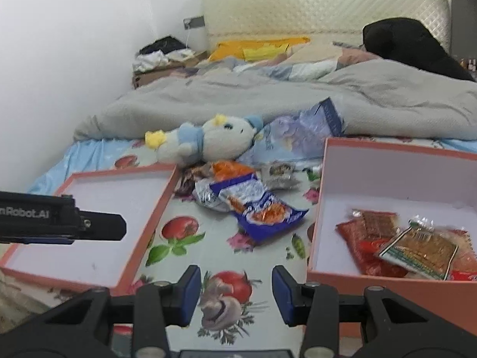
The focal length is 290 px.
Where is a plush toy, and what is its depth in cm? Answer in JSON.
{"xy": [223, 137], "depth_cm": 60.7}
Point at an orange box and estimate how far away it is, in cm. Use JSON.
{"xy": [139, 193], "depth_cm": 60.8}
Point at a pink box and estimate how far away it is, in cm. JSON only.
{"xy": [451, 188], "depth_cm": 43.1}
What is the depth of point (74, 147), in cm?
88.8
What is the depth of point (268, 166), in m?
0.59
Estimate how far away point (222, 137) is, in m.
0.61
